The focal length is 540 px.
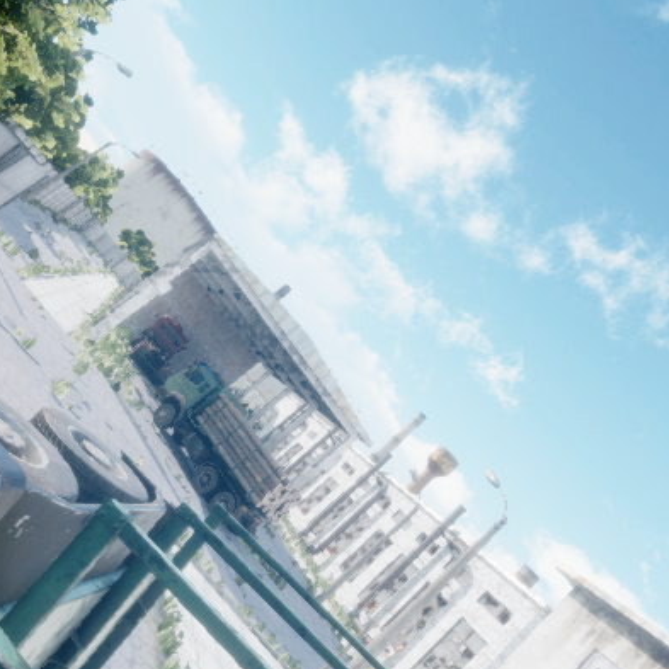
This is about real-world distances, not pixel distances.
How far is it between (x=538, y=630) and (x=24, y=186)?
688 inches

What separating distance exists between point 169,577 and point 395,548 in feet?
167

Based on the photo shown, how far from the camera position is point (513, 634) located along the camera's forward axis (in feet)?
124

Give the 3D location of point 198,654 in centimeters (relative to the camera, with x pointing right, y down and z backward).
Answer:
(-306, 695, -1242)

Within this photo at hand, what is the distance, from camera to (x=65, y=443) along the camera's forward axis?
4347 mm

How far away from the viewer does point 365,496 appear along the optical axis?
5887 centimetres

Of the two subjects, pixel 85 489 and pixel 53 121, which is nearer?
pixel 85 489

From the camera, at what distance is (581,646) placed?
46.9 ft

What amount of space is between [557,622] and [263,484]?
42.1 feet

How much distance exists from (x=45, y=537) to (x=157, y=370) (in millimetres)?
36422

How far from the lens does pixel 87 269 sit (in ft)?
162

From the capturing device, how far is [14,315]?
1719cm

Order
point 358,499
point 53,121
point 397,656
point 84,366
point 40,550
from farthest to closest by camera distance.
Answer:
1. point 358,499
2. point 397,656
3. point 53,121
4. point 84,366
5. point 40,550

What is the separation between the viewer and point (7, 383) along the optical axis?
1262 centimetres

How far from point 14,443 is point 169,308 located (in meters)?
45.0

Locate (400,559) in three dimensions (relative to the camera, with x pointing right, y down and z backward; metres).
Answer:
(5.47, 19.25, -50.06)

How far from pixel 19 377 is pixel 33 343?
7.79 feet

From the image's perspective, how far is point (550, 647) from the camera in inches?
577

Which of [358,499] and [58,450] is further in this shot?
[358,499]

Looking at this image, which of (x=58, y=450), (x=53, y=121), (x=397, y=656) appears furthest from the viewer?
(x=397, y=656)

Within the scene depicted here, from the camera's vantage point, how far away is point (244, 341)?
1934 inches

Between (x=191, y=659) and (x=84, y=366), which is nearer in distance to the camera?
(x=191, y=659)

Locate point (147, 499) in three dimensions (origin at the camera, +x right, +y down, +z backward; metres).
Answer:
(-1.72, 1.48, -4.98)
